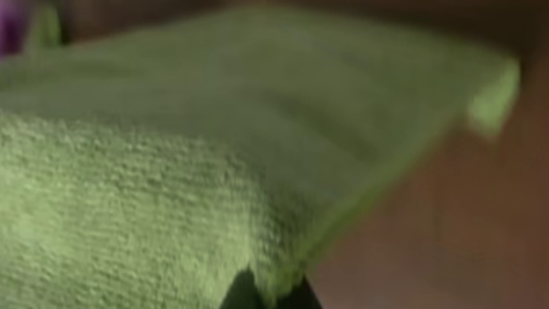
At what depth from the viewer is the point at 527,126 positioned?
0.868 feet

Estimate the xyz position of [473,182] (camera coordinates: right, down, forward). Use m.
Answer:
(0.101, 0.014, 0.274)

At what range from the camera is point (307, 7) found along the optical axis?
0.346m

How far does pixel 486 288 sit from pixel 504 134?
7.7 centimetres

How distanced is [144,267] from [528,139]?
0.213 m

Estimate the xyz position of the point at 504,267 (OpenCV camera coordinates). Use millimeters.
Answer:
(110, 54, 261)

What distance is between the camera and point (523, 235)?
25.9cm

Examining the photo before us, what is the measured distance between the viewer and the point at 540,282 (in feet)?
0.827

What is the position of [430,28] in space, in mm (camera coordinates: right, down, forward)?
(89, -72, 299)

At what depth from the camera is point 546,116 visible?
0.856ft

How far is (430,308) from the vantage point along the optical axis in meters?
0.276

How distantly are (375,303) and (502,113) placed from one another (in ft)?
0.394

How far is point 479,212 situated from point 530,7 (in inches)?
4.33

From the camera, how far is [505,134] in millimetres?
269

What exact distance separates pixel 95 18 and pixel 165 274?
1.324 ft

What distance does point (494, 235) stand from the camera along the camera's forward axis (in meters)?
0.265

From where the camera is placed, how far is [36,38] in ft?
1.547
